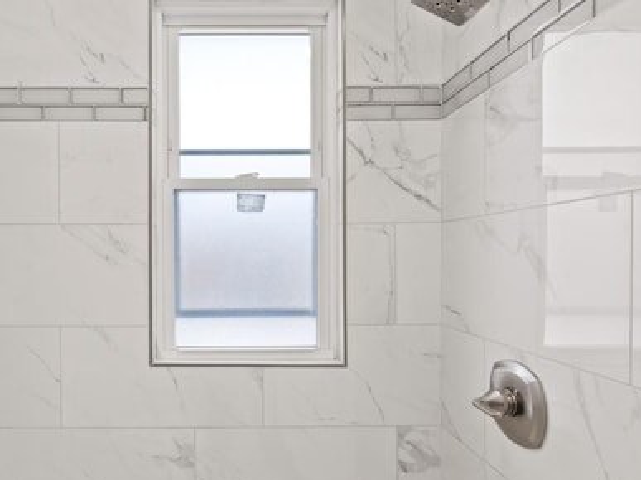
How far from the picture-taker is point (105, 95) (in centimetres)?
169

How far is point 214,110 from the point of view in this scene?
187cm

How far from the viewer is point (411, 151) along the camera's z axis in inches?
71.0

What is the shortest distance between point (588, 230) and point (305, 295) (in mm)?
955

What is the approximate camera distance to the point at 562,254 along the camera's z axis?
1.17 metres

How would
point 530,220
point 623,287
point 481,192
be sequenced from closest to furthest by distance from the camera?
point 623,287, point 530,220, point 481,192

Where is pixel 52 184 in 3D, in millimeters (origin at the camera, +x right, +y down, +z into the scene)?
(-752, -157, 1654)

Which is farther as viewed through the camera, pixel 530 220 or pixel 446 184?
pixel 446 184

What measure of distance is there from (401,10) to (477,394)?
1063 millimetres

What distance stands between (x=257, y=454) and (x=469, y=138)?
1.02 meters

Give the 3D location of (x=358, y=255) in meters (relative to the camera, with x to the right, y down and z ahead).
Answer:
(0.10, 0.05, 1.78)

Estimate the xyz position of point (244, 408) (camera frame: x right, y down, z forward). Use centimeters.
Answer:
(-22, 48, 172)

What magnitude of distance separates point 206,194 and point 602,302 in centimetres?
114

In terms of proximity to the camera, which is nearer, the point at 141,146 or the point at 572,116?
the point at 572,116

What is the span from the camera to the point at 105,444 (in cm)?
166

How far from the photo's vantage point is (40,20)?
65.3 inches

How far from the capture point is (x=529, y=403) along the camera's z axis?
1.25 meters

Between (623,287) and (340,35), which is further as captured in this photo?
(340,35)

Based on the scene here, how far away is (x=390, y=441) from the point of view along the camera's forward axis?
1773 mm

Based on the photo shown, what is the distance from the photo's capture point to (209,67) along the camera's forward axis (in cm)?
187

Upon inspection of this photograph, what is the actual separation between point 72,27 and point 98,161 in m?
0.38

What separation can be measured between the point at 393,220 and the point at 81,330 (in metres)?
0.93

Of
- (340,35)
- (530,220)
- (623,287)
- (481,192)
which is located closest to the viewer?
(623,287)
